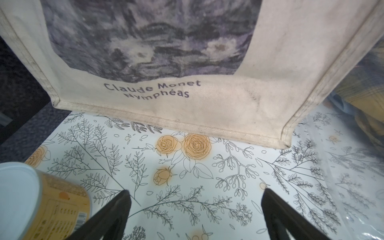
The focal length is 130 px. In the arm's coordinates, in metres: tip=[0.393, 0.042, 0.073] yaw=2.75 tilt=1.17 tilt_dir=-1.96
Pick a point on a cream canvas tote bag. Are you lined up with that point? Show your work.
Cream canvas tote bag: at (187, 62)
Where the gripper would land, going straight down: (193, 209)
Error right in the image ≈ -0.006 m
Error up in the image ≈ 0.079 m
Image right, in the arm's axes = (cos(yaw), sin(yaw)) = (cos(2.75), sin(2.75)) = (-0.924, 0.382)
Image up, in the arm's axes = (-sin(yaw), cos(yaw)) = (-0.382, -0.924)
Move = error right × image right + error up × image up = -0.006 × (-0.924, 0.382) + 0.079 × (-0.382, -0.924) = (-0.025, -0.075) m
New position = tip + move = (0.393, 0.042) + (-0.025, -0.075) = (0.368, -0.033) m
Distance to move = √((-0.025)² + (-0.075)²) = 0.079 m
Lined up (within 0.02 m)? 0.079 ≥ 0.02, so no
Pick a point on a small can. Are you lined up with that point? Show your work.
Small can: at (41, 203)
Where the gripper would land, going straight down: (193, 209)
Error right in the image ≈ -0.105 m
Error up in the image ≈ -0.005 m, ignoring height (the point only appears above the landing spot because of the viewpoint)
Image right, in the arm's axes = (cos(yaw), sin(yaw)) = (cos(2.75), sin(2.75)) = (-0.924, 0.382)
Image up, in the arm's axes = (-sin(yaw), cos(yaw)) = (-0.382, -0.924)
Move = error right × image right + error up × image up = -0.105 × (-0.924, 0.382) + (-0.005) × (-0.382, -0.924) = (0.099, -0.035) m
New position = tip + move = (0.393, 0.042) + (0.099, -0.035) = (0.492, 0.007) m
Distance to move = √(0.099² + (-0.035)²) = 0.105 m
Lined up (within 0.02 m)? 0.105 ≥ 0.02, so no
